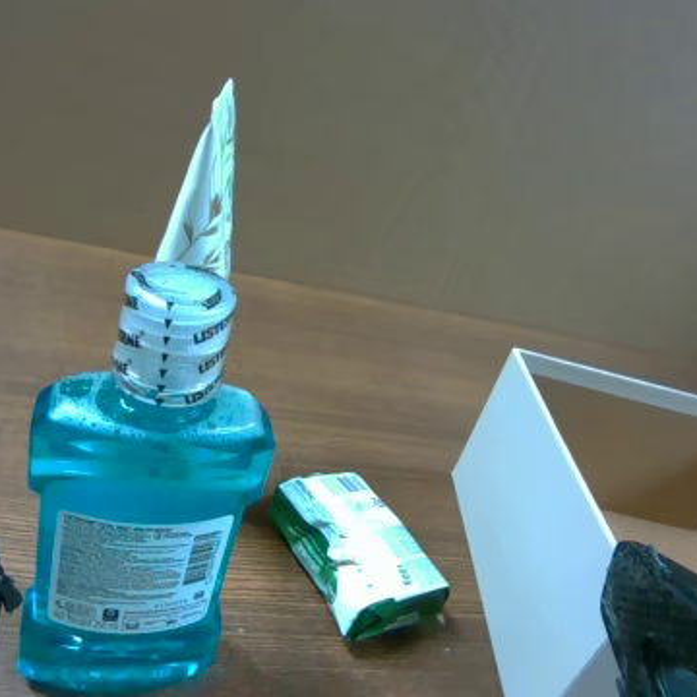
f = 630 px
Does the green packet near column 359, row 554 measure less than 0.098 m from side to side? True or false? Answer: true
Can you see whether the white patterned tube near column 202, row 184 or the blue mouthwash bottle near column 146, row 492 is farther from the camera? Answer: the white patterned tube
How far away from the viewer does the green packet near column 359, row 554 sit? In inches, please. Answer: 12 in
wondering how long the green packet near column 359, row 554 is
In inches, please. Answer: 3 in
